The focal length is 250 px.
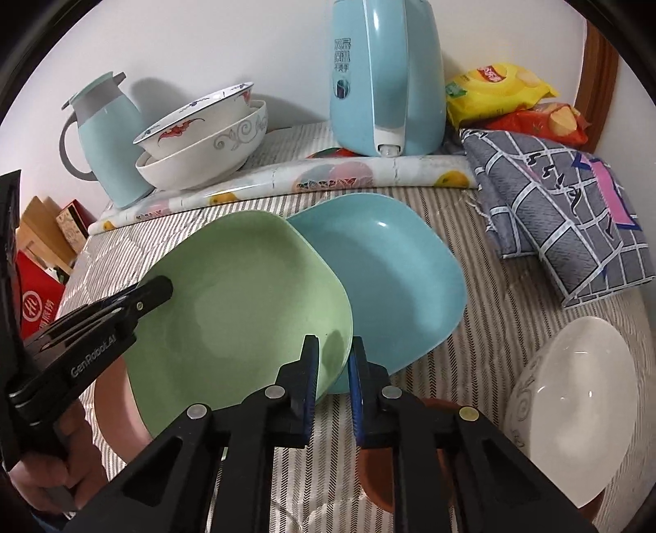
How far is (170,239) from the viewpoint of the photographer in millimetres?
254

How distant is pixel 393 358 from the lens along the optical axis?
150mm

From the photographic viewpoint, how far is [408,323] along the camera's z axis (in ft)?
0.55

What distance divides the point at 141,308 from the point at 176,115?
344 mm

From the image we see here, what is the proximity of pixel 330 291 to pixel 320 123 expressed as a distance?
1.102 ft

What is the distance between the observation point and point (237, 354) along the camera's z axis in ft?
0.52

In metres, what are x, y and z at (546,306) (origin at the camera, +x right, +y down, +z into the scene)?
(0.185, 0.023, 0.161)

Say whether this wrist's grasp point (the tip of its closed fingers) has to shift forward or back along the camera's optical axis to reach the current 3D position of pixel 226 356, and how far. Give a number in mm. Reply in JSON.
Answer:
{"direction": "forward", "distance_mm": 29}

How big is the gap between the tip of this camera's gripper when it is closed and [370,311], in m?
0.06

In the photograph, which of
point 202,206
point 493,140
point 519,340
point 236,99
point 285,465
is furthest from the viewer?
point 202,206

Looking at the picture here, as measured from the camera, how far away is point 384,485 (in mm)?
104

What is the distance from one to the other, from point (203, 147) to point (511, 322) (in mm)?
329

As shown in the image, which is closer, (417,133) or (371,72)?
(371,72)

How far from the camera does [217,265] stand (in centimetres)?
17.4

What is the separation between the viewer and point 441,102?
0.22 metres

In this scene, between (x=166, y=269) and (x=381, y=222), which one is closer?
(x=166, y=269)

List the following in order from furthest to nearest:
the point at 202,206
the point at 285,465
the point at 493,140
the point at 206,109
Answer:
the point at 202,206 > the point at 206,109 > the point at 493,140 > the point at 285,465

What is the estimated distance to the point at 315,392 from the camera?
83mm

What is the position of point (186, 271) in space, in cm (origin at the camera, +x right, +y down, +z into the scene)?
(-11.1, -0.6, 16.7)

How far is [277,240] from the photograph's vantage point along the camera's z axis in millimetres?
164

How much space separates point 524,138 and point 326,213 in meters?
0.23

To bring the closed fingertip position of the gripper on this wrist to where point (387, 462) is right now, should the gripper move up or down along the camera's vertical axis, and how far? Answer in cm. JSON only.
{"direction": "down", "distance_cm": 6.9}

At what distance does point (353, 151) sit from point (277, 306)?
0.697 feet

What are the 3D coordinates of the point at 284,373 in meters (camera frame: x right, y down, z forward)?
(-0.019, 0.035, 0.089)

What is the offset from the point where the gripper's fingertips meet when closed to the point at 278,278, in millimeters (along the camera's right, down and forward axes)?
(-38, -37, 38)

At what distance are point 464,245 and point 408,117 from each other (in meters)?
0.14
